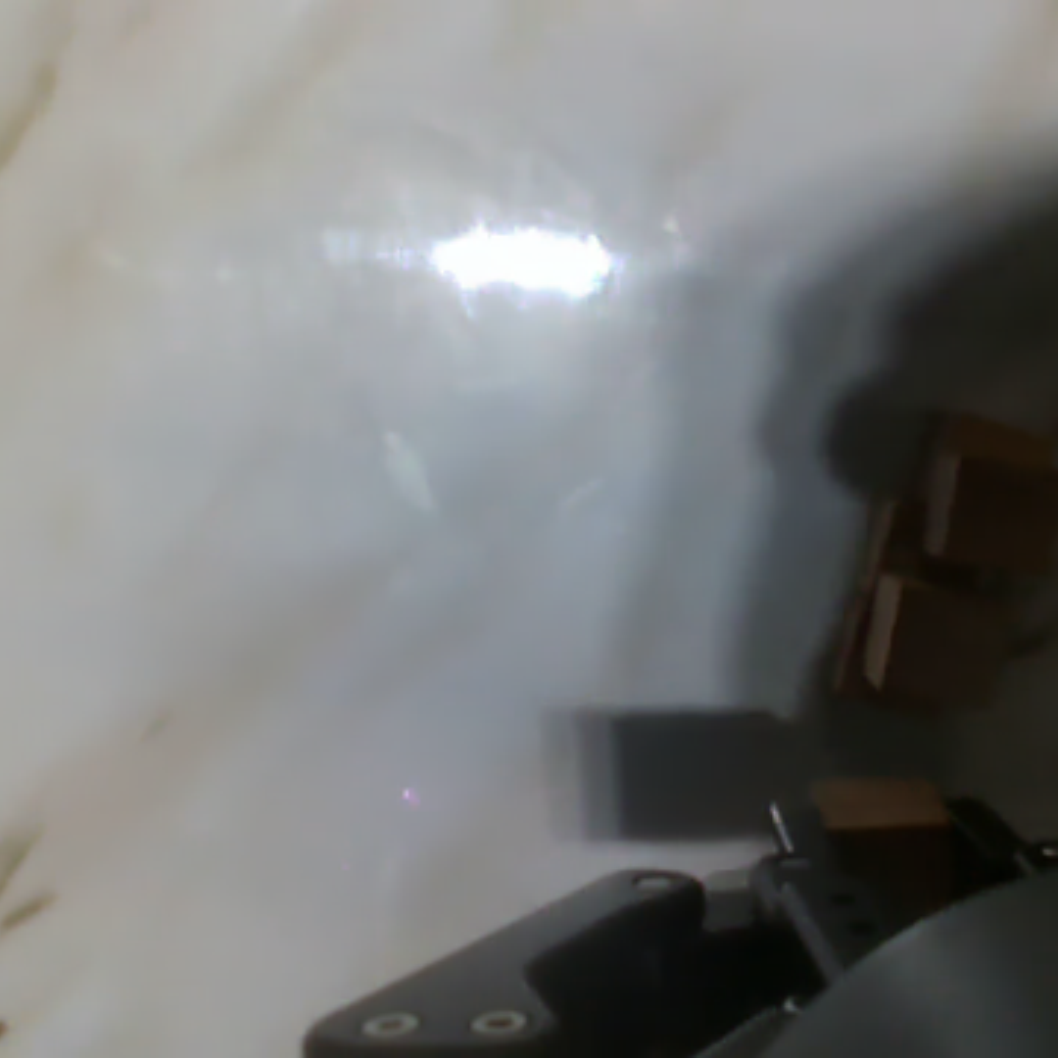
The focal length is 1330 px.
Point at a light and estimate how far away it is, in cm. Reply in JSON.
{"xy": [530, 260], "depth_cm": 26.7}
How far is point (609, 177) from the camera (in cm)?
26.5
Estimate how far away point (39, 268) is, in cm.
26.8
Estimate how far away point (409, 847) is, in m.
0.282
